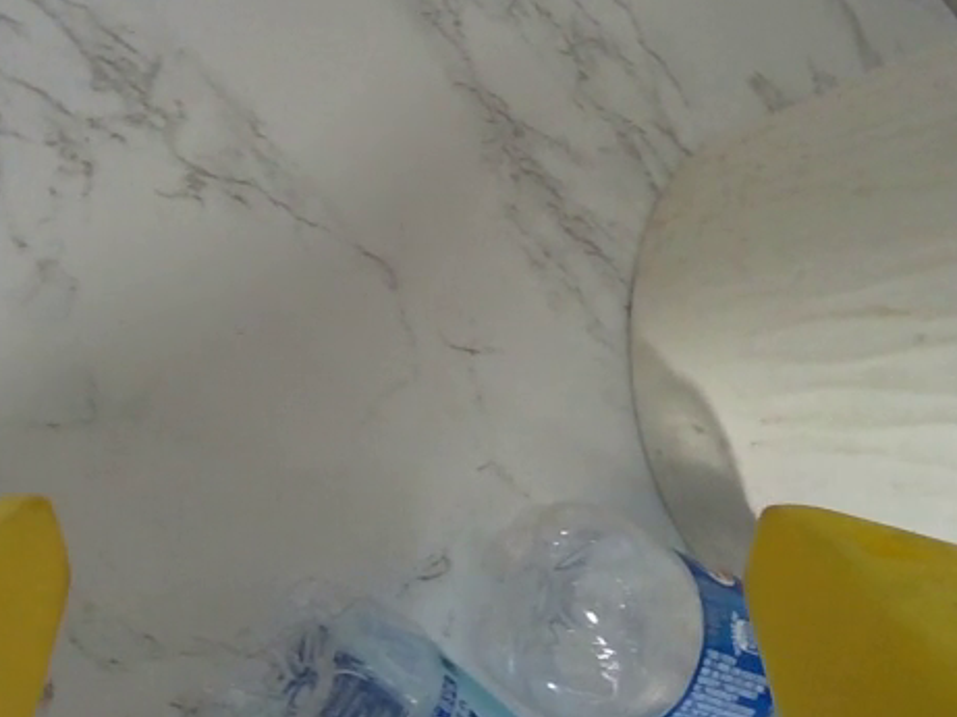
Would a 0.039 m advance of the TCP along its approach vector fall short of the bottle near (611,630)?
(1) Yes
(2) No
(1) Yes
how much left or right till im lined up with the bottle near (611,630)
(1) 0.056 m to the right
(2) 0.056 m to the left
(1) 0.056 m to the right
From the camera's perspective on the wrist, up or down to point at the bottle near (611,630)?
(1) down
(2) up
(1) down
